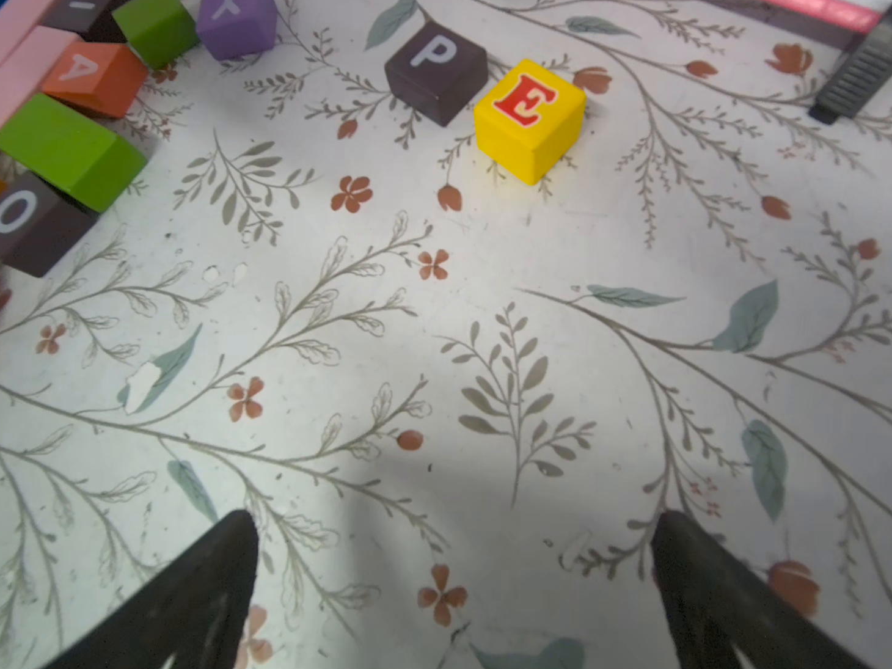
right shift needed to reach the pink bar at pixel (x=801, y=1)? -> yes
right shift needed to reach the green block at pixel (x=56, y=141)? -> no
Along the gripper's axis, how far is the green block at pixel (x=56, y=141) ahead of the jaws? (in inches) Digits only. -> 4.7
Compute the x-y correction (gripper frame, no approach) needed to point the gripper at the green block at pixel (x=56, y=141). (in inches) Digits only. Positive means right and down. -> [-6.7, -2.7]
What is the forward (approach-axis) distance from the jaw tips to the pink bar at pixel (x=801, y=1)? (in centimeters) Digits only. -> 10.7
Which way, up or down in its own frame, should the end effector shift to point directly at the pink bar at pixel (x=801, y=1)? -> up
